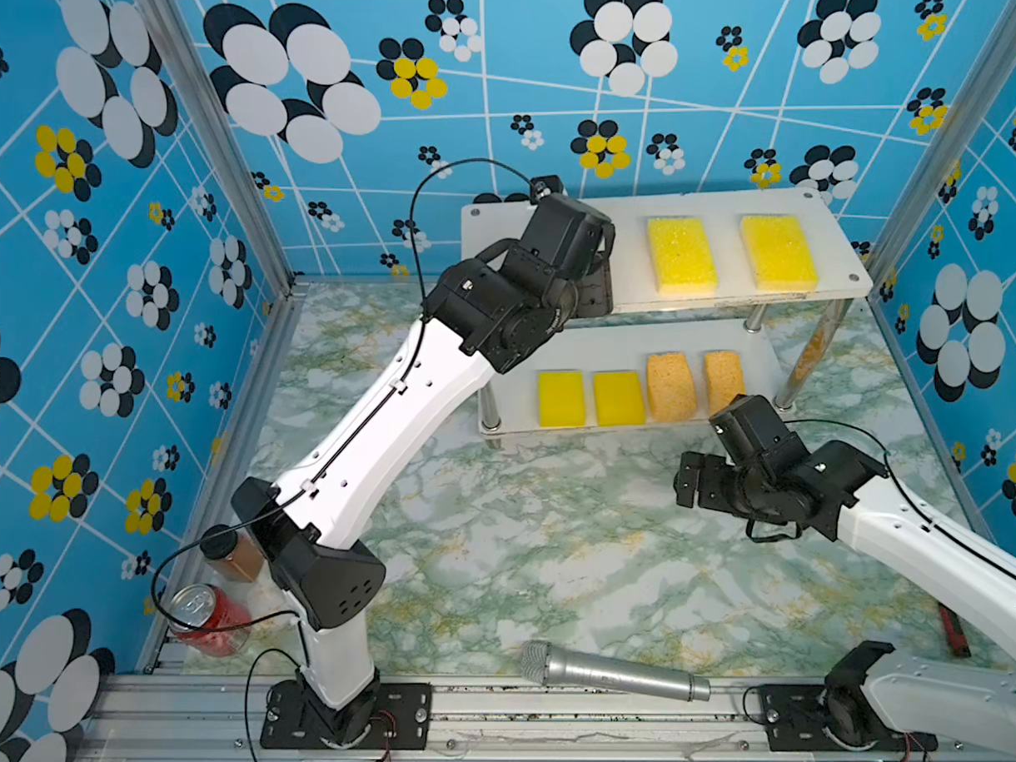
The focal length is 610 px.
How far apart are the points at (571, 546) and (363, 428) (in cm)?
53.0
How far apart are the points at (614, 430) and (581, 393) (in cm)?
9.2
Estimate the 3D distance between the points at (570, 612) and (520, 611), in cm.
6.8
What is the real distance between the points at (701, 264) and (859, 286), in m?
0.198
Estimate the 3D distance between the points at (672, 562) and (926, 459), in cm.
45.6
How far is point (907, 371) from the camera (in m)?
1.145
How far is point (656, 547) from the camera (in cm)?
89.2
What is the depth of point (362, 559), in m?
0.480
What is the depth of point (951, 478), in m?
1.007
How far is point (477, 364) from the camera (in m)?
0.467
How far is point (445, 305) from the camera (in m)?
0.482
